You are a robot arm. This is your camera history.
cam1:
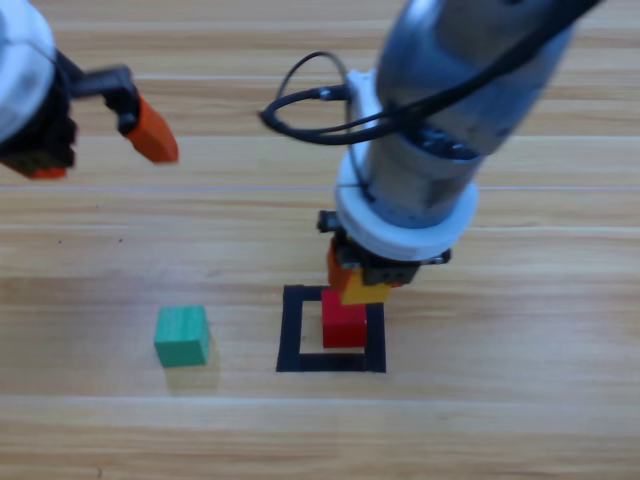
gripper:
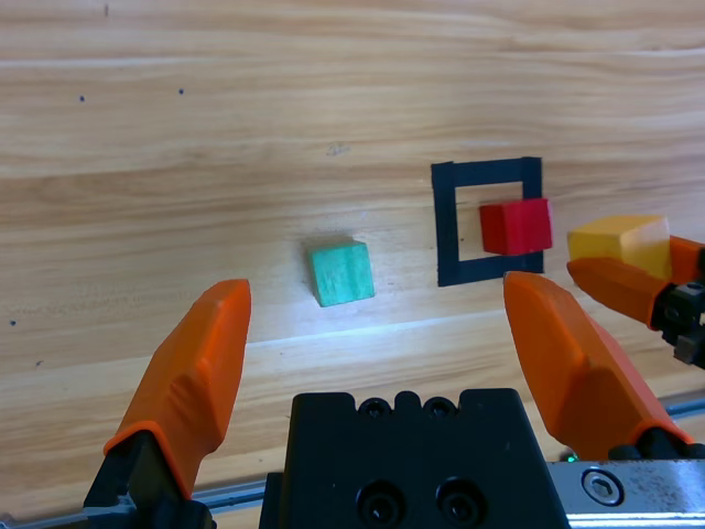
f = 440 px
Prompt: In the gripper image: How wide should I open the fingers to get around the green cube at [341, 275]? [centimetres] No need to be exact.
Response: 4

